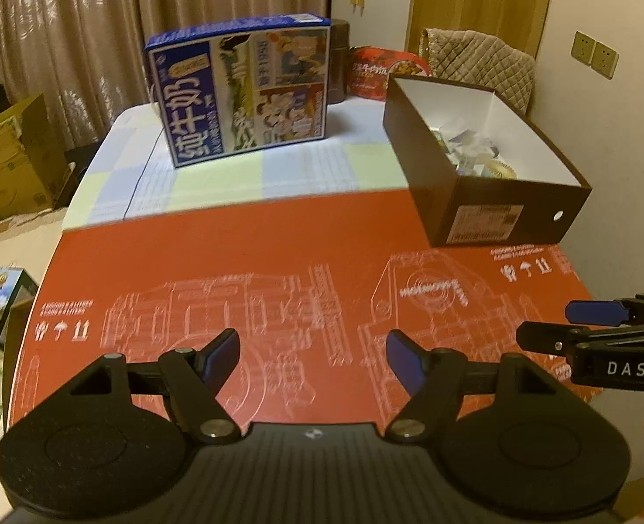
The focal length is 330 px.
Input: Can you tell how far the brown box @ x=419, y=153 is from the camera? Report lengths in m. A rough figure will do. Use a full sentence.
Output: Seen from the camera, the brown box @ x=419, y=153 lies at a depth of 0.43 m.
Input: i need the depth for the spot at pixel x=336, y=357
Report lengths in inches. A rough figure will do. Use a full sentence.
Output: The distance from the camera to the spot at pixel x=336, y=357 is 12 in.
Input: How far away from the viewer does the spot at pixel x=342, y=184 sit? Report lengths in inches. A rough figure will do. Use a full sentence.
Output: Seen from the camera, the spot at pixel x=342, y=184 lies at a depth of 19 in.
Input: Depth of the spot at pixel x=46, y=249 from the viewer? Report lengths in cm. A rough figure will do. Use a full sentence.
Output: The estimated depth of the spot at pixel x=46, y=249 from the camera is 71 cm.
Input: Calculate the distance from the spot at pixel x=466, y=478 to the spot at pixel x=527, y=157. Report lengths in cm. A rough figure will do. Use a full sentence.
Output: The spot at pixel x=466, y=478 and the spot at pixel x=527, y=157 sit about 61 cm from each other.
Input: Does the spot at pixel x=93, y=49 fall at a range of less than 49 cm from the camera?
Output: No
